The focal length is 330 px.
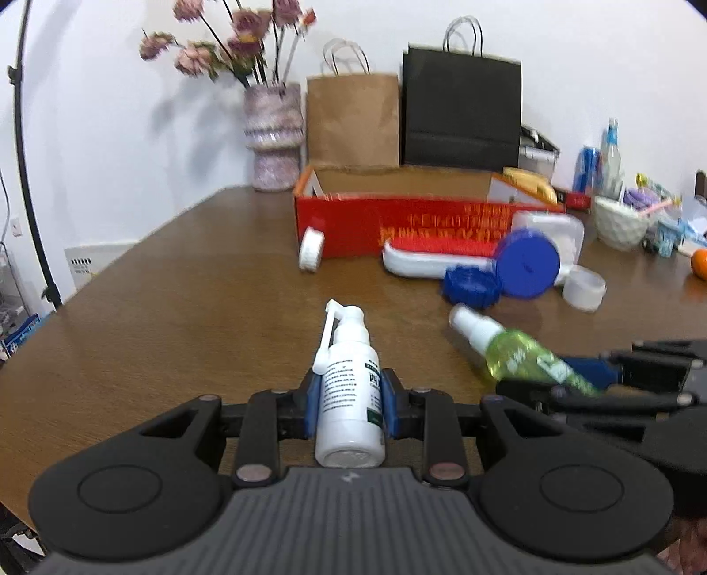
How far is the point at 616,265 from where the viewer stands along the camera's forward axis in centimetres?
37.3

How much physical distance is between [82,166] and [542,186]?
49.68 inches

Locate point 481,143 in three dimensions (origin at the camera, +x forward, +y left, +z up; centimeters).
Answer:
(59.9, -27.1, 31.8)

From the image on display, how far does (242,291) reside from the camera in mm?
299

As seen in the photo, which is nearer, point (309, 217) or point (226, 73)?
point (309, 217)

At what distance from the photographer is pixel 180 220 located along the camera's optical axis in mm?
515

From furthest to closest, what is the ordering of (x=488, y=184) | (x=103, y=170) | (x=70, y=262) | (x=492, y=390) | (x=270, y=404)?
(x=70, y=262) > (x=103, y=170) > (x=488, y=184) > (x=492, y=390) > (x=270, y=404)

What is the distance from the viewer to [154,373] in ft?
0.649

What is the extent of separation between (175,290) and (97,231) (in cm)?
90.2

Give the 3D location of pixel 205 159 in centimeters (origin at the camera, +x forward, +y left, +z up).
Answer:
(75.0, 38.3, 35.5)

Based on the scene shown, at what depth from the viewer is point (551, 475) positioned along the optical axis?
5.1 cm

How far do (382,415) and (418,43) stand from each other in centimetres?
79.2

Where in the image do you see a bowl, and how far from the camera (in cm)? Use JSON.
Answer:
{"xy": [621, 224], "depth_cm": 40.4}

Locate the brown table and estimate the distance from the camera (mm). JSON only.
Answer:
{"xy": [177, 310], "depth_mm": 269}

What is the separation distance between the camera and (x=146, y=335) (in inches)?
9.28

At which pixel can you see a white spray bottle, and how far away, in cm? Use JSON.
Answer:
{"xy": [349, 389], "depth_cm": 12.8}

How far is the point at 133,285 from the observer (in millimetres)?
309

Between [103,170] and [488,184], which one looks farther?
[103,170]

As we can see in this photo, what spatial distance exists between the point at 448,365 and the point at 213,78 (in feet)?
2.177

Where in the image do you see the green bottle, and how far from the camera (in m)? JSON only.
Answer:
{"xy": [517, 354], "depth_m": 0.169}

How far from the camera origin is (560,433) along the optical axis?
0.224ft
